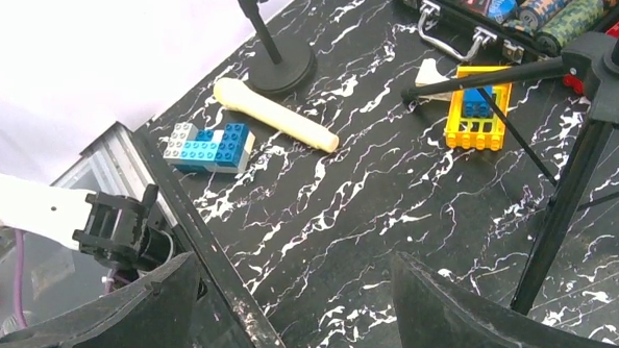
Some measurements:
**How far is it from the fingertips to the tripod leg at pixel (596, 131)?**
21.8 cm

